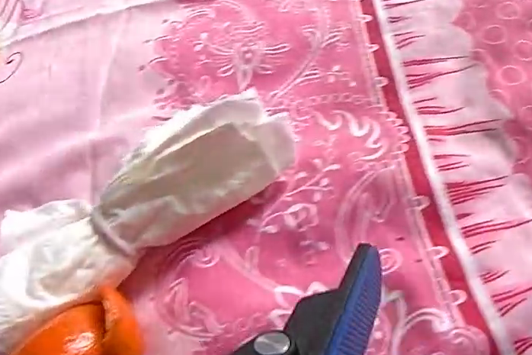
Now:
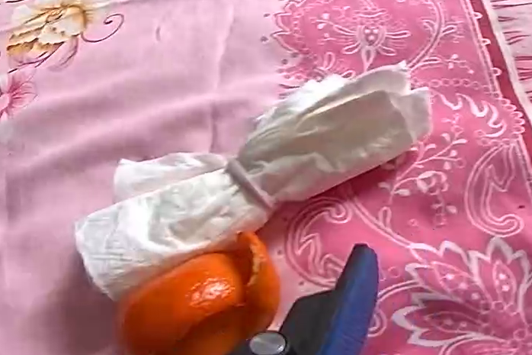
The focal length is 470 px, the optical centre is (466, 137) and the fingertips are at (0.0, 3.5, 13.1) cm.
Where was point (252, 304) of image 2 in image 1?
out of view
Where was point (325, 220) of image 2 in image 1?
[192, 264]
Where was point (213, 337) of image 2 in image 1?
out of view
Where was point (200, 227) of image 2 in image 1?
[67, 280]
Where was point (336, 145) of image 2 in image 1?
[191, 185]
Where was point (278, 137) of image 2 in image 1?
[131, 182]
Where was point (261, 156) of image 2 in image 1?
[117, 204]
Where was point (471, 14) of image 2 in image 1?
[359, 18]
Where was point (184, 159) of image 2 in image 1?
[58, 208]
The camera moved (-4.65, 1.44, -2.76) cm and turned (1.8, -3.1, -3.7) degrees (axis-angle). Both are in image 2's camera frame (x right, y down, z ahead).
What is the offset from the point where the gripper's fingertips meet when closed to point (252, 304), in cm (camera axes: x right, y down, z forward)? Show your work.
Match in image 1: out of view, so can't triangulate
Depth by eye ≈ 14.8 cm
Right of the camera ≈ -7.7 cm
Down from the camera ≈ 6.0 cm
Offset = (right, down, depth) − fingertips = (-7.7, 6.0, 14.8) − (0.0, 3.5, 13.1) = (-7.7, 2.5, 1.7) cm
Is that point where the fingertips would close? no
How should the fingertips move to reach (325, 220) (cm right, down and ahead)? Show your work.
Match in image 1: (192, 264)
Lens distortion: too large to triangulate
Depth by eye ≈ 19.8 cm
Right of the camera ≈ -6.2 cm
Down from the camera ≈ 3.6 cm
Offset = (right, down, depth) − fingertips = (-6.2, 3.6, 19.8) − (0.0, 3.5, 13.1) = (-6.2, 0.1, 6.7) cm
Is that point where the fingertips would close? no
